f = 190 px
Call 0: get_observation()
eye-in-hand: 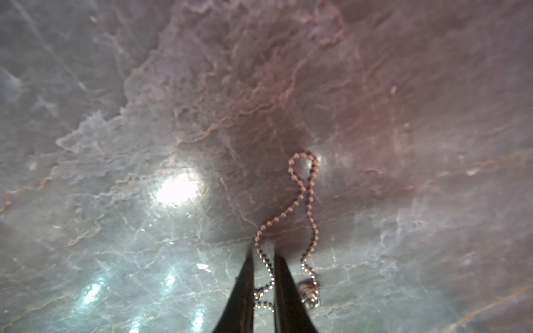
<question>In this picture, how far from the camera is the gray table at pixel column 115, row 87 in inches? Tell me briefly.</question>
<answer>Maybe 2.2 inches.</answer>
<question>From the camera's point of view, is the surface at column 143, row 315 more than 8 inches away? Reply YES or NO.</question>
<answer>NO</answer>
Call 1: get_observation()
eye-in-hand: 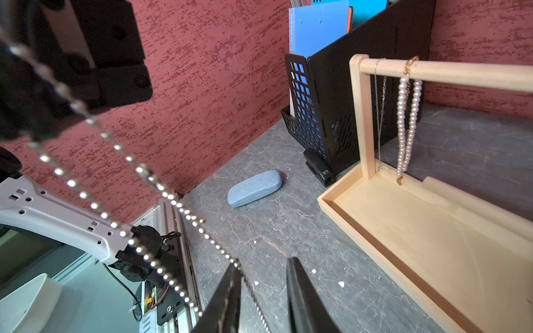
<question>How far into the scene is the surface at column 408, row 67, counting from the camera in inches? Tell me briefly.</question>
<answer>Estimated at 8.5 inches.</answer>
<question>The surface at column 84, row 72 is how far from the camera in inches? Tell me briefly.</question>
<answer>That's 3.4 inches.</answer>
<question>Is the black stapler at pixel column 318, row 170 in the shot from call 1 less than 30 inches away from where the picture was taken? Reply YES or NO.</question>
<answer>YES</answer>
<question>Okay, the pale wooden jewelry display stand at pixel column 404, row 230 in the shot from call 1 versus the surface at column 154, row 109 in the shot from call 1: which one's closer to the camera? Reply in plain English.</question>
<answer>the pale wooden jewelry display stand at pixel column 404, row 230 in the shot from call 1</answer>
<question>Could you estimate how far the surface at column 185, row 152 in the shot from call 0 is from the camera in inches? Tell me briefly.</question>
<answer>Around 2.7 inches.</answer>
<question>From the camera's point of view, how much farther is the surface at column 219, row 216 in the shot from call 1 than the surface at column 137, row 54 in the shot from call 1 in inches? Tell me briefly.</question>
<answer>Roughly 16.7 inches.</answer>
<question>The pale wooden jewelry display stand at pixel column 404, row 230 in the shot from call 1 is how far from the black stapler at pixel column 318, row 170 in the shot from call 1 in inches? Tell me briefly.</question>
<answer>Close to 7.6 inches.</answer>
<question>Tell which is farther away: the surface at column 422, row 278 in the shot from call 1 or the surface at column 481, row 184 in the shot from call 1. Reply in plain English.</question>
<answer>Farther: the surface at column 481, row 184 in the shot from call 1</answer>
